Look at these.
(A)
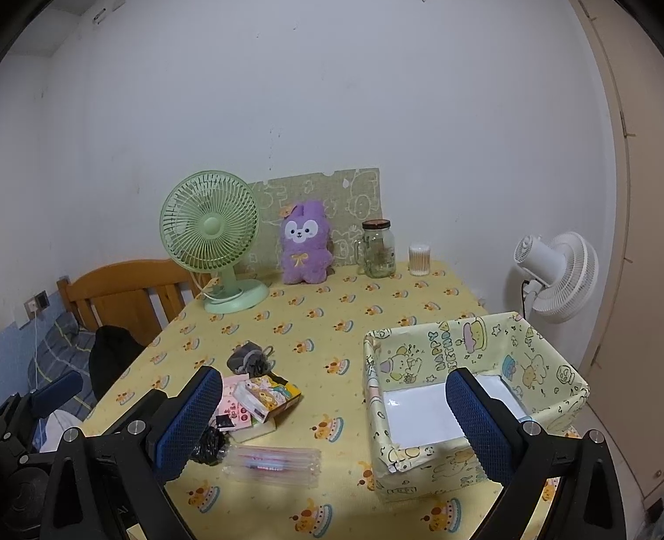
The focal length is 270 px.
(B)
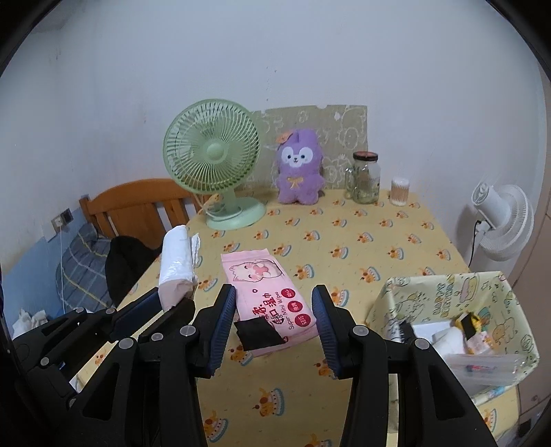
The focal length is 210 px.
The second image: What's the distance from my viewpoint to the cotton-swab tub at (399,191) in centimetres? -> About 51.0cm
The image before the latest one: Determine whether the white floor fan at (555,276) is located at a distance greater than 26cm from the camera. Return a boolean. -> True
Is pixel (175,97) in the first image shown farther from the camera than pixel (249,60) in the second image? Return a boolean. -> True
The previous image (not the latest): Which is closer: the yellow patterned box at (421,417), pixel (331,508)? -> Pixel (331,508)
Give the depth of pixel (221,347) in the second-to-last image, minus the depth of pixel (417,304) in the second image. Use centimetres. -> 25.5cm
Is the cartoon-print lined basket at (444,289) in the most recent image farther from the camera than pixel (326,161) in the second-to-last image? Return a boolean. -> False
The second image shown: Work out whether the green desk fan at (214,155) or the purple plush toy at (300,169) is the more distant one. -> The purple plush toy
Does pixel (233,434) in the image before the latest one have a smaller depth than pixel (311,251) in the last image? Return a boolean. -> True
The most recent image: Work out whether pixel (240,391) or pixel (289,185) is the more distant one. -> Pixel (289,185)
